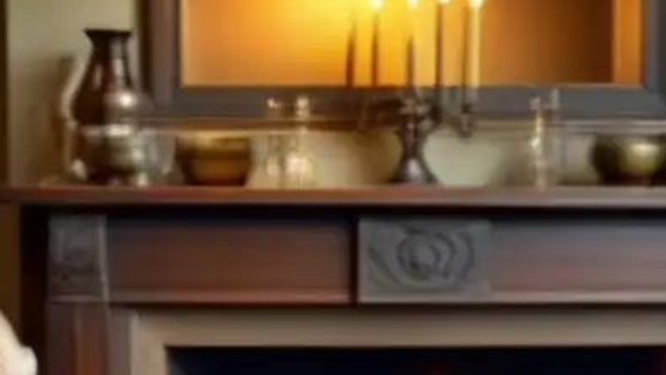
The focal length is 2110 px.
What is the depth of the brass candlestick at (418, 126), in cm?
427.3
